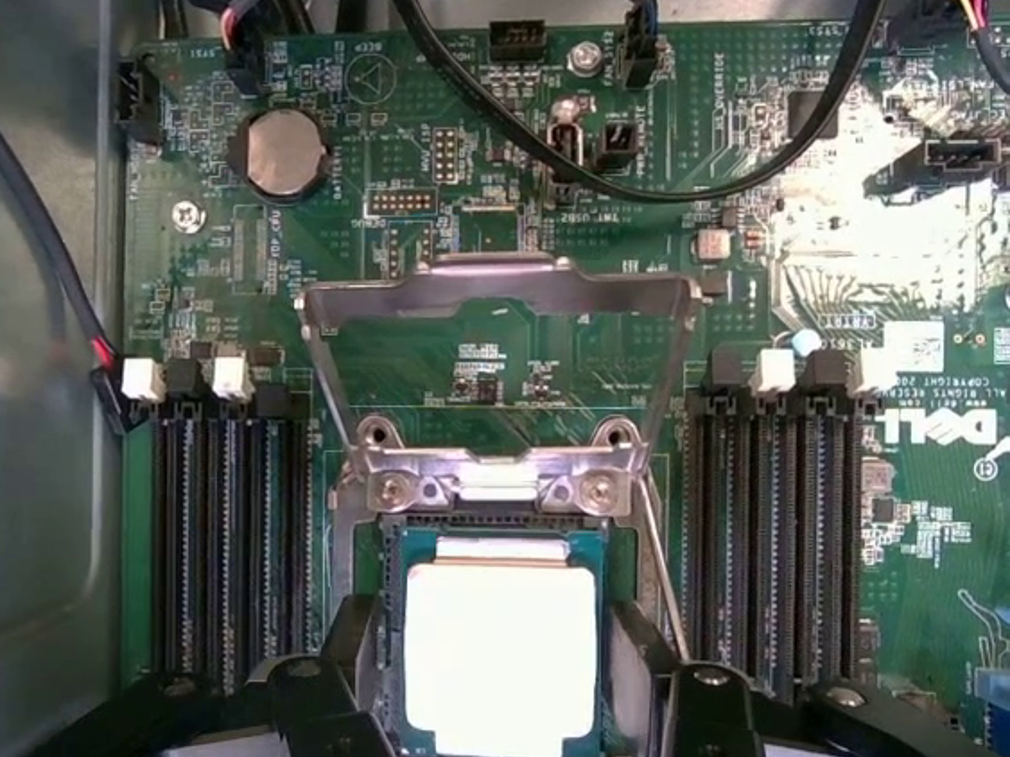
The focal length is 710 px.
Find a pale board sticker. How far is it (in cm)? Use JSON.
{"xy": [915, 343], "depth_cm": 15.8}
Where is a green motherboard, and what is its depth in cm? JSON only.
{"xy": [849, 257], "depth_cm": 15.9}
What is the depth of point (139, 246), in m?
0.172
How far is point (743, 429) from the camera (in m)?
0.157
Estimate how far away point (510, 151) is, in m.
0.165
